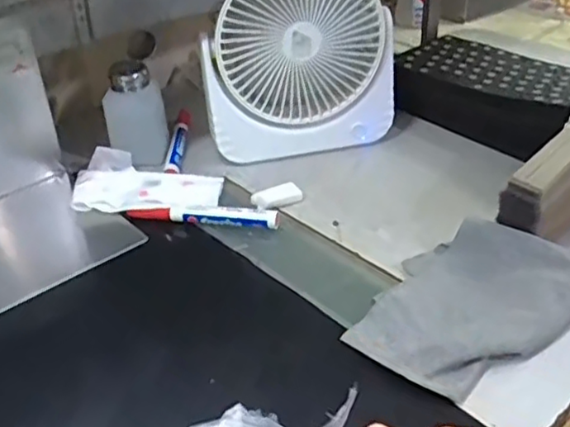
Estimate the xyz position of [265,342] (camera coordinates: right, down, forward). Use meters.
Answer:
(-0.014, 0.094, 0.476)

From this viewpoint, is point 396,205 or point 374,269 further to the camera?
point 396,205

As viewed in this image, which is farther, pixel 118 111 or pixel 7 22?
pixel 118 111

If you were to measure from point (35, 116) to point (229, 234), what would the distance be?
9.42 inches

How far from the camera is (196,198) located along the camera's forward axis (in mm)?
610

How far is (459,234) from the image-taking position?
21.30 inches

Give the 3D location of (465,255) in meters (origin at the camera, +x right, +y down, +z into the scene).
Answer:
(0.144, 0.034, 0.520)

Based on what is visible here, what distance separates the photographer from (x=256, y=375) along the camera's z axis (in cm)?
45.1

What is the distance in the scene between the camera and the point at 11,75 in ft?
1.998

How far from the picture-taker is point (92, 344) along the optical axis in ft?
1.565

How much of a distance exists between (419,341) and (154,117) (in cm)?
37.7

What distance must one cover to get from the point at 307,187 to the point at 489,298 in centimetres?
22.7

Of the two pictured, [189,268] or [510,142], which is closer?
[189,268]

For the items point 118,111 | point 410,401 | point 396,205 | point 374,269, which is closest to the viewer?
point 410,401

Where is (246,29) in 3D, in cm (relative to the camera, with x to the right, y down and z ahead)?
(-3.7, -17.8, 61.8)

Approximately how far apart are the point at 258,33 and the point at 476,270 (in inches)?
12.03

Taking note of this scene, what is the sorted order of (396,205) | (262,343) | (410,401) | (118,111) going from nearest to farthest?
(410,401) < (262,343) < (396,205) < (118,111)

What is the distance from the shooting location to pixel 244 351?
47.1 cm

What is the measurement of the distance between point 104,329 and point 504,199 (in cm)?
33.1

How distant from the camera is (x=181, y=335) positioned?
485 mm

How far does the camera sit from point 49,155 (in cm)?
67.3

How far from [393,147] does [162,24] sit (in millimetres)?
348

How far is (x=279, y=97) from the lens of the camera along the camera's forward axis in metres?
0.684
